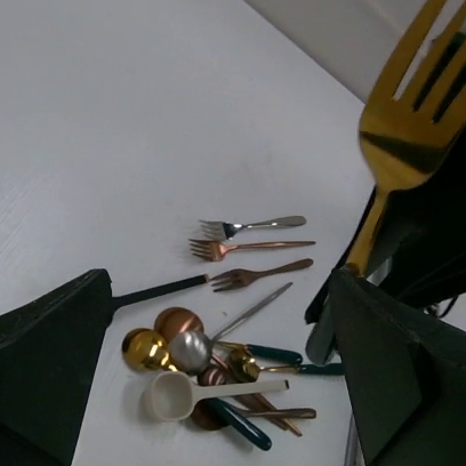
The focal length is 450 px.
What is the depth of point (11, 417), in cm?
8.5
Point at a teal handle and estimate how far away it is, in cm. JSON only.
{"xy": [247, 428], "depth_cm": 44.6}
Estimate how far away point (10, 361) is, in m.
0.084
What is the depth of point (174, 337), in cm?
45.6
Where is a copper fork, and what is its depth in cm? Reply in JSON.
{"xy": [236, 279], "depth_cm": 53.6}
